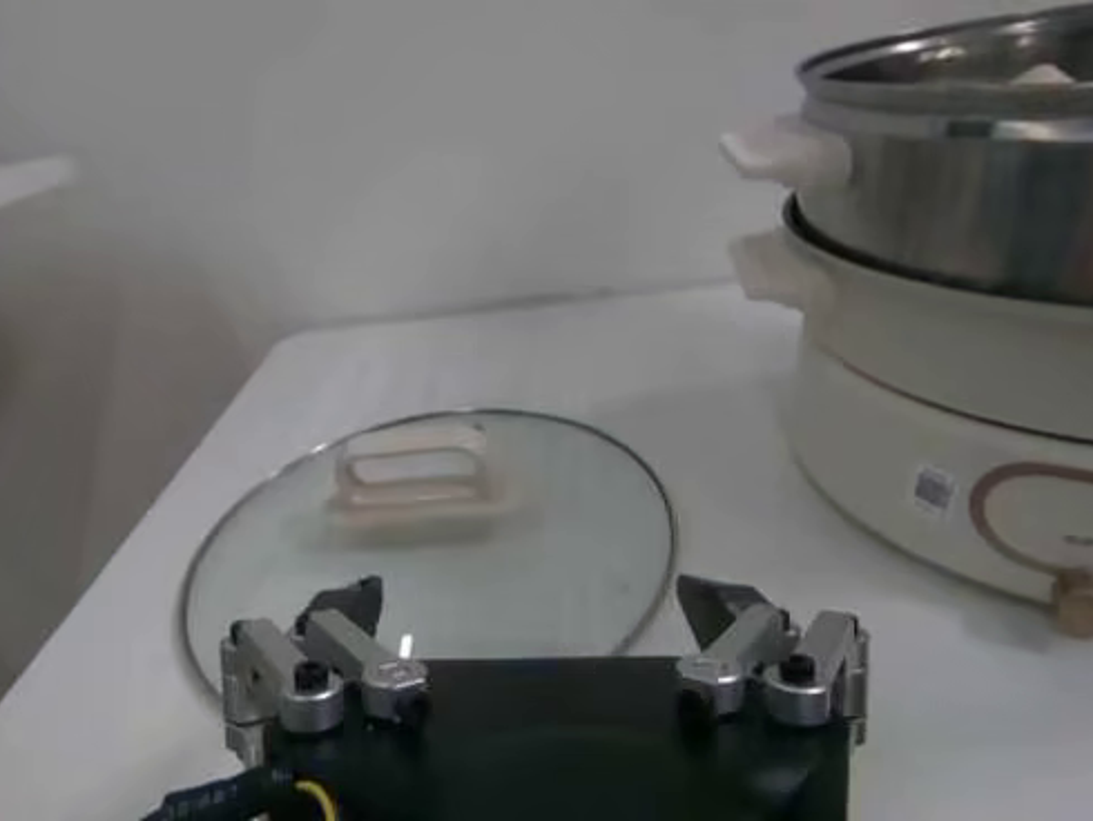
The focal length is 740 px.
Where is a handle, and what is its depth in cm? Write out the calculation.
Location: (786, 152)
Endpoints: (723, 152), (850, 152)
Apparent size = 850 - 723 = 127 px
Actual size: about 5.7 cm
Depth = focal length * actual size / apparent size = 740 * 5.7 / 127 = 33.2 cm
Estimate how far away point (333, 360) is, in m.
0.69
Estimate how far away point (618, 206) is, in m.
0.69
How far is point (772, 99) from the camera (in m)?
0.63
